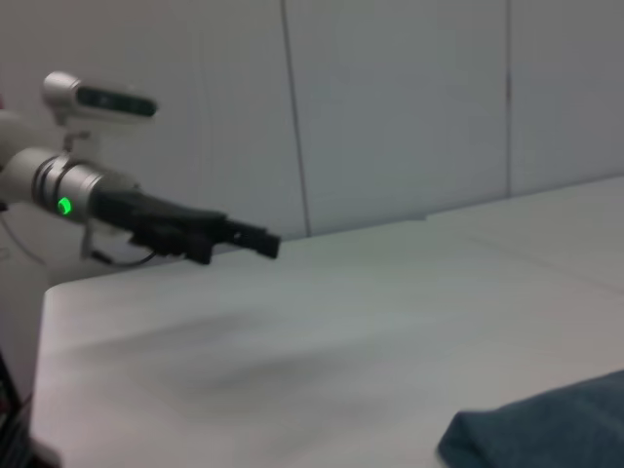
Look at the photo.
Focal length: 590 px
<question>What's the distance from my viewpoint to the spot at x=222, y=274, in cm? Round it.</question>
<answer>approximately 82 centimeters</answer>
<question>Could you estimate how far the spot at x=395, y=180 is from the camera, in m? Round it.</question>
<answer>approximately 1.00 meters</answer>
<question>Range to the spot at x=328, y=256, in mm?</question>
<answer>approximately 858 millimeters</answer>
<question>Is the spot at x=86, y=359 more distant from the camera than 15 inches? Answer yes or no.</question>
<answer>yes</answer>
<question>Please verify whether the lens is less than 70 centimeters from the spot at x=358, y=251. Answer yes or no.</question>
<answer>no</answer>
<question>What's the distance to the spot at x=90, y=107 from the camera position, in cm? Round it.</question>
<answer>approximately 51 centimeters</answer>
